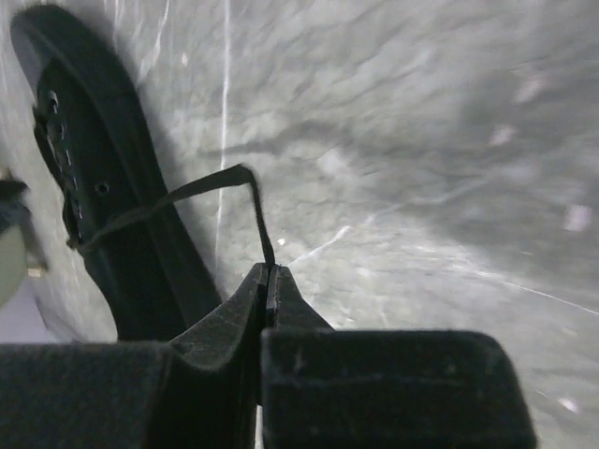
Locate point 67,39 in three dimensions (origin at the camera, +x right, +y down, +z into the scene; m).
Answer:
(-0.145, -0.115, 0.247)

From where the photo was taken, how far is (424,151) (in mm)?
141

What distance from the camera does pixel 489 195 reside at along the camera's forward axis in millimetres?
132

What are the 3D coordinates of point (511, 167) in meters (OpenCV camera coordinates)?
(0.064, -0.017, 0.125)

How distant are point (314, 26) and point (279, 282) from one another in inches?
3.83

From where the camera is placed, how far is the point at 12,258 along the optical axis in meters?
0.564

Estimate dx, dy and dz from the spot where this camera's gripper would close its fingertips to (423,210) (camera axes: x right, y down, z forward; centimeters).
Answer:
(5.5, -2.3, 0.0)

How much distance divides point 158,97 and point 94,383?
235 millimetres

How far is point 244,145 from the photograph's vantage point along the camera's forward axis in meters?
0.203

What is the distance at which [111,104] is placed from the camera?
243 mm

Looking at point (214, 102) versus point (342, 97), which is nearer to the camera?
point (342, 97)

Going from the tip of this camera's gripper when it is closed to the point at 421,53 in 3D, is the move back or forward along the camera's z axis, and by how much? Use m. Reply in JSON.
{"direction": "back", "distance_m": 0.019}

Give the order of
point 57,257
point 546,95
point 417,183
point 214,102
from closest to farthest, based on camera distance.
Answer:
point 546,95 → point 417,183 → point 214,102 → point 57,257

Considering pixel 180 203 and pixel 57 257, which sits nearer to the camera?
pixel 180 203

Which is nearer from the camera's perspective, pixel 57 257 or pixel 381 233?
pixel 381 233

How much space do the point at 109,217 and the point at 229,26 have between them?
14.2 centimetres

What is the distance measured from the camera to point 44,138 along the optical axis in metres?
0.273

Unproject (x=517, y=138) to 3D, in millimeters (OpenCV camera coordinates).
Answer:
(64, -25, 121)

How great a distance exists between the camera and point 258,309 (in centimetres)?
10.6

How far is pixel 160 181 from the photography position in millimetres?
264

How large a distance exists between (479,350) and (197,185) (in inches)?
8.67

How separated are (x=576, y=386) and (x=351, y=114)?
0.121 m

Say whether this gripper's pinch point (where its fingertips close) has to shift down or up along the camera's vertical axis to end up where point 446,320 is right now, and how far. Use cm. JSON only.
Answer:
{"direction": "down", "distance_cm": 2.0}

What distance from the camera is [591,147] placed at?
0.109m

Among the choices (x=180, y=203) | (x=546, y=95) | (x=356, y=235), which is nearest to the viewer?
(x=546, y=95)

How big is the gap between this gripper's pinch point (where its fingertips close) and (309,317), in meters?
0.056

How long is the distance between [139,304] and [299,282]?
0.121 meters
